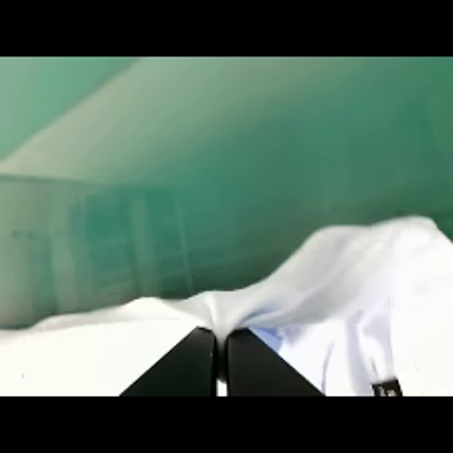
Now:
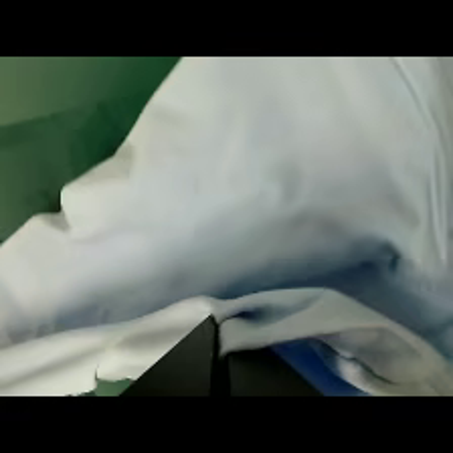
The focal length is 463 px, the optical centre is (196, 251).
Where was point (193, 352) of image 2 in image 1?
on the gripper
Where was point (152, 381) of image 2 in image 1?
on the gripper
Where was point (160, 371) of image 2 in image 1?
on the gripper
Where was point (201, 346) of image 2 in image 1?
on the gripper
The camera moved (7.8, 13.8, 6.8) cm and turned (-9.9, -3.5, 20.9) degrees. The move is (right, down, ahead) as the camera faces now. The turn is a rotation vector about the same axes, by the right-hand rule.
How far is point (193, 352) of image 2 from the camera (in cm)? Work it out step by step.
Same point in image 1: it moves with the camera, so can't triangulate
Depth by eye: about 12.9 cm
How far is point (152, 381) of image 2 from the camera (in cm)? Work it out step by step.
Same point in image 1: it moves with the camera, so can't triangulate
Depth by eye: about 11.4 cm
